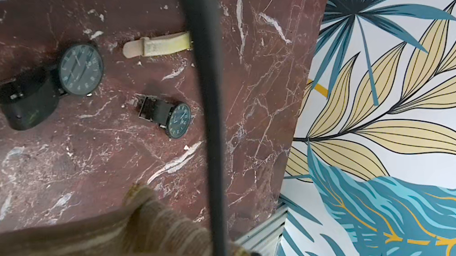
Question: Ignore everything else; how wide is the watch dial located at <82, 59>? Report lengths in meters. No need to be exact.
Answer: Just about 0.03 meters.

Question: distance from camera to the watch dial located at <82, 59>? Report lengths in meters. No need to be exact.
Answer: Looks like 0.24 meters.

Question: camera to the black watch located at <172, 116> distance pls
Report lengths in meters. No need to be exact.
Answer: 0.33 meters from the camera.

